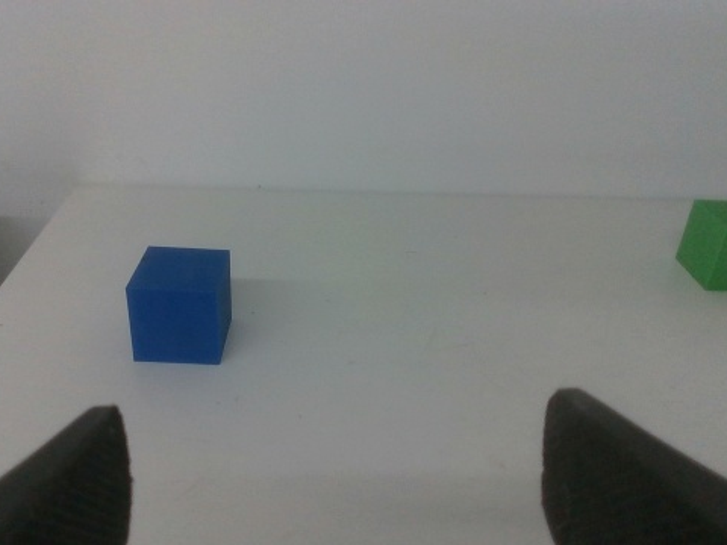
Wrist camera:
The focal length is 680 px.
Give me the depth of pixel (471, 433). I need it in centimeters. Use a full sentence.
Seen from the camera, pixel (471, 433) lies at a depth of 37.0cm.
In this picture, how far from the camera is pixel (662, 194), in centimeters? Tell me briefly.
Pixel (662, 194) sits 66.6cm from the camera.
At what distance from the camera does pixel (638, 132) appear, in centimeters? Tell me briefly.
The estimated depth of pixel (638, 132) from the camera is 63.6cm.
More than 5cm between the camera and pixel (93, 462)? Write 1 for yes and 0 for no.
1
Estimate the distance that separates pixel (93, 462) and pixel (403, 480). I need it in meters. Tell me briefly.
Straight-line distance, pixel (93, 462) to pixel (403, 480): 0.257m.
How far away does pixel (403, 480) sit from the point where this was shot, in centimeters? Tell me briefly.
The camera sees pixel (403, 480) at a depth of 33.9cm.
